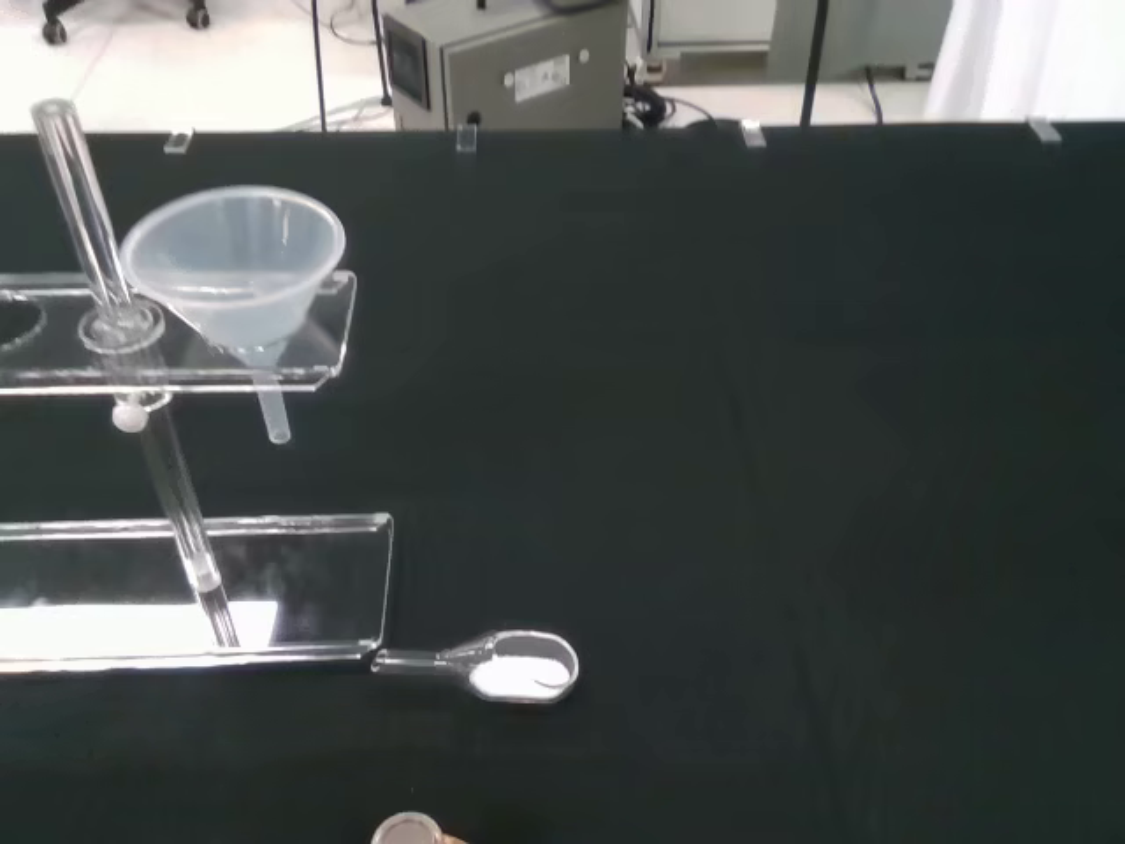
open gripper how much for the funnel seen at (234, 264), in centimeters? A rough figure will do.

8 cm

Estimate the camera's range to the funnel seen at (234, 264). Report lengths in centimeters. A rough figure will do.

48 cm

